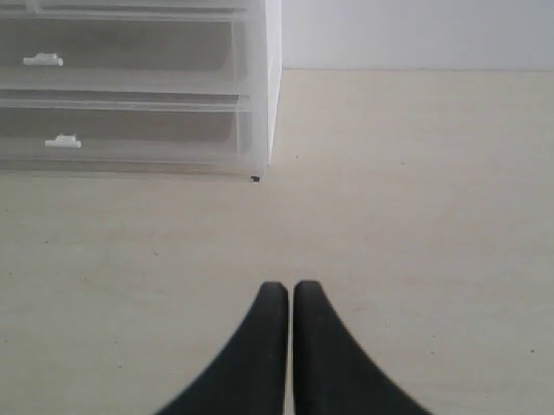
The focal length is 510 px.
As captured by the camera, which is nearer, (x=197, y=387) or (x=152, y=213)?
(x=197, y=387)

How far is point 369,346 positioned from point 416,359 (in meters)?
0.03

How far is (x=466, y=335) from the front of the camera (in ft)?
1.01

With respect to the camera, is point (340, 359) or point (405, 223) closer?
point (340, 359)

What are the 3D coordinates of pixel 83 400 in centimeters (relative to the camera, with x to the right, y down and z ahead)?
(-10.4, 10.4, 29.1)

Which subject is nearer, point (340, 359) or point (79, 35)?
point (340, 359)

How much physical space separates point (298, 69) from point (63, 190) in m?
0.32

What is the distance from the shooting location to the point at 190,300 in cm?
34.3

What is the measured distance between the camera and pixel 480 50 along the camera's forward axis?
590mm

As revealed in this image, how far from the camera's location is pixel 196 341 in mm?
317

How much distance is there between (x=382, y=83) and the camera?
0.59m

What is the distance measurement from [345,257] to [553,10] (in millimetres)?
406

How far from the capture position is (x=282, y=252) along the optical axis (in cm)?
37.3

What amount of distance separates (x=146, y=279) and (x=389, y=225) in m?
0.18

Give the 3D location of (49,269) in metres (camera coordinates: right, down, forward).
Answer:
(-0.159, 0.043, 0.373)

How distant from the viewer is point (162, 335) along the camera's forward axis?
323mm

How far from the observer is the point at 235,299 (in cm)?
34.1

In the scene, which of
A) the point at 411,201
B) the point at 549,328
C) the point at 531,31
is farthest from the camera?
the point at 531,31

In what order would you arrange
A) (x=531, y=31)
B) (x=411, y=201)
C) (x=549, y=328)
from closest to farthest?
(x=549, y=328)
(x=411, y=201)
(x=531, y=31)

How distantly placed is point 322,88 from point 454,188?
22.6cm

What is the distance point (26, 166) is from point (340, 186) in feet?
0.91

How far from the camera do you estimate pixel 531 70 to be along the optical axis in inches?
23.61

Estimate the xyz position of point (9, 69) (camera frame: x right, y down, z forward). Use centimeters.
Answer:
(-21.0, -10.9, 41.2)
